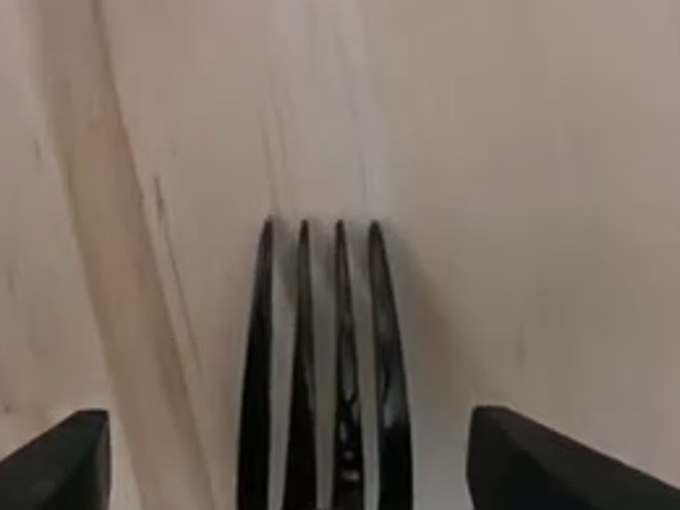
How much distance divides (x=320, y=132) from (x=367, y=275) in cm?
2.1

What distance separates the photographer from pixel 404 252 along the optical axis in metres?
0.125

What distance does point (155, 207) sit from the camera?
11.6 centimetres

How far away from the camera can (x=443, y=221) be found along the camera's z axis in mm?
125

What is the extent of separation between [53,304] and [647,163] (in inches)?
3.45

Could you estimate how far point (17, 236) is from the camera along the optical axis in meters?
0.113

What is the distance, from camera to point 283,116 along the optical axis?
0.388 ft

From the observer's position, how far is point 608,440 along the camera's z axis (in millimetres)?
135

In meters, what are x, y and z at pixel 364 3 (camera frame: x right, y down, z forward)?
(0.003, -0.034, 0.118)

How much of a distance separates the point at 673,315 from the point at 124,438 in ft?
0.276

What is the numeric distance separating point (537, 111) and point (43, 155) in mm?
69

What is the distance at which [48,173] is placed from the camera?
0.369 feet

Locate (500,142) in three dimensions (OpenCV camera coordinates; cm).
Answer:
(2.2, -1.6, 12.5)

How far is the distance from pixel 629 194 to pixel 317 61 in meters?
0.050

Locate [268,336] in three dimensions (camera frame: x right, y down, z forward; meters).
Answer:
(-0.010, 0.011, 0.119)

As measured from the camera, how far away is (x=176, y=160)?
0.116 m

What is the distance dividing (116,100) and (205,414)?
0.046m

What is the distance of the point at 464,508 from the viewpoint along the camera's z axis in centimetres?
13.2
